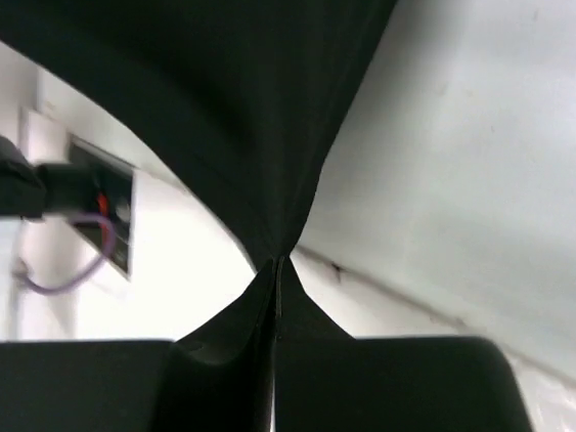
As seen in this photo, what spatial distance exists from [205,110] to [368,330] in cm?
17.0

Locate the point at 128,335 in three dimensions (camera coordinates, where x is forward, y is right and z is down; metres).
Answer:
(0.468, -0.186, 0.139)

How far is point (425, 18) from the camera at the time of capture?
8.22 inches

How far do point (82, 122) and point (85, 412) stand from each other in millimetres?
572

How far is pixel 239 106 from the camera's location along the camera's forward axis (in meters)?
0.25

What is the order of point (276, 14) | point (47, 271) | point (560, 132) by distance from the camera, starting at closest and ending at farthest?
point (560, 132) < point (276, 14) < point (47, 271)

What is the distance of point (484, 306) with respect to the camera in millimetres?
200

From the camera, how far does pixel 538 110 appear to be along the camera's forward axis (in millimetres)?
177

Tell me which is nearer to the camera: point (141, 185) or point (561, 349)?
point (561, 349)

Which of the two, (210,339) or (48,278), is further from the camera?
(48,278)

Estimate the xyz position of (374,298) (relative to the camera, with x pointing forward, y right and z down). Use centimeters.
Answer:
(24.0, 5.2, 4.9)

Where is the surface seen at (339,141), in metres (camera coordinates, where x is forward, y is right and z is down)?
(0.252, 0.032, -0.046)

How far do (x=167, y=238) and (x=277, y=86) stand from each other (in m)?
0.22

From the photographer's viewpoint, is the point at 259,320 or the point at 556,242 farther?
the point at 556,242

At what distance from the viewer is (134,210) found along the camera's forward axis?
43.5cm

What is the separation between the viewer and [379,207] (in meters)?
0.24

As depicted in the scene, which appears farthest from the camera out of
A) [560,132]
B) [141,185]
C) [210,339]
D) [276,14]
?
[141,185]

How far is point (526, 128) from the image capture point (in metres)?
0.18

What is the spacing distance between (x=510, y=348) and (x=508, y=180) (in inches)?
3.21

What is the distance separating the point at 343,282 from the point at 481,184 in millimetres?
102

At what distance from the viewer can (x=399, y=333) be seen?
0.23m

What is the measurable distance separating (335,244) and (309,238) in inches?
0.84

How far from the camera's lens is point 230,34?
9.57 inches
